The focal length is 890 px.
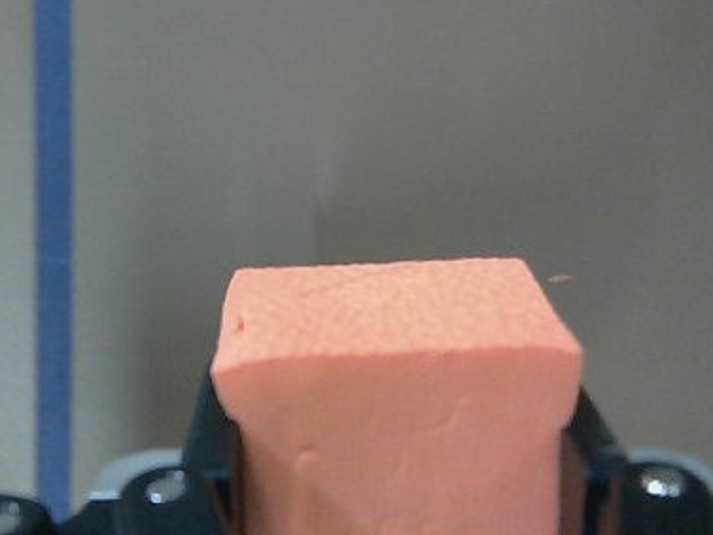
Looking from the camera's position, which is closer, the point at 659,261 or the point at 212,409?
the point at 212,409

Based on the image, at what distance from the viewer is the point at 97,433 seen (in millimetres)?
240

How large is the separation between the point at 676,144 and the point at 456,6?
0.065 m

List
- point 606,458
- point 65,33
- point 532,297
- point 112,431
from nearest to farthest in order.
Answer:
1. point 606,458
2. point 532,297
3. point 65,33
4. point 112,431

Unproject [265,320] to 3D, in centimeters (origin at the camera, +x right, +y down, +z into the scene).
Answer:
(-1.5, 0.9, 15.1)

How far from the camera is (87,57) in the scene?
0.718 feet

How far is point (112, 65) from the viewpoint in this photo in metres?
0.219

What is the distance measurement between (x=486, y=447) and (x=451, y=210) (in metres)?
0.093

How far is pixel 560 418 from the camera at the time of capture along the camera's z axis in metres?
0.138

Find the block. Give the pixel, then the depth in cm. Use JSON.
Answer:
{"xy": [396, 448], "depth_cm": 14.3}

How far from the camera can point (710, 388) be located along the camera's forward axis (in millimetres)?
235

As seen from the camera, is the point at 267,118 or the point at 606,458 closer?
the point at 606,458

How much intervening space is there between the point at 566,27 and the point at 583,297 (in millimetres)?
69

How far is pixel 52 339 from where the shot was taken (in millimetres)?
234

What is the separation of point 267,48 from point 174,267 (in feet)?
0.202

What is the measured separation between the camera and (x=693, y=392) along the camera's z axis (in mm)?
235

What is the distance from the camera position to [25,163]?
0.225 m

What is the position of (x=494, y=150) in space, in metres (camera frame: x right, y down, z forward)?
(0.035, -0.030, 0.223)
